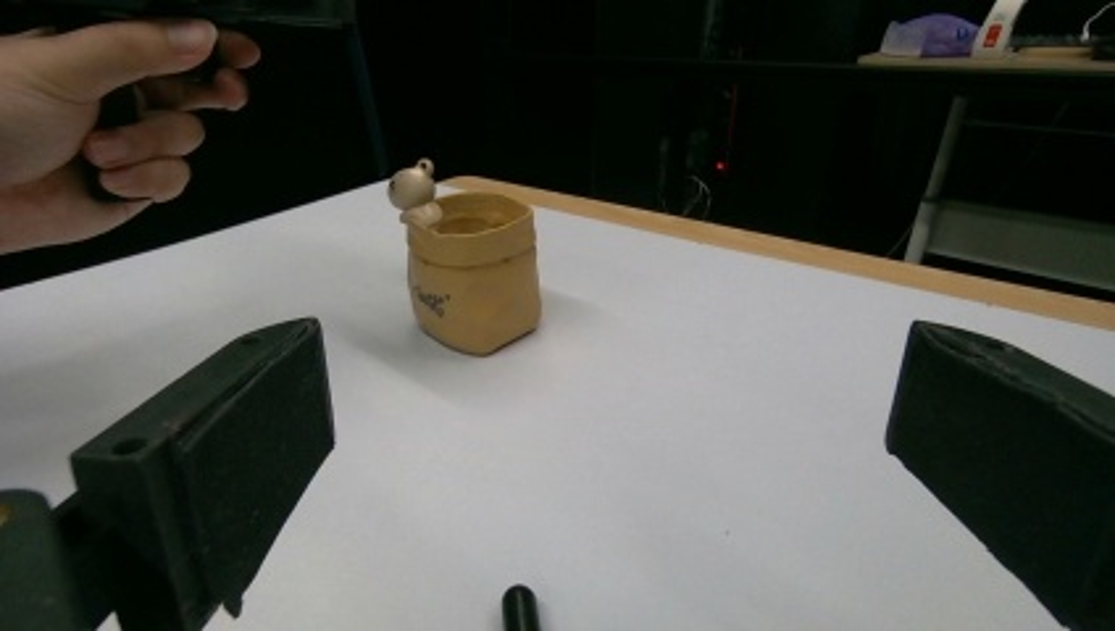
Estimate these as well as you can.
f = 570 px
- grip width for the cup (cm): 7.5
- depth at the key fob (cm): Not visible.
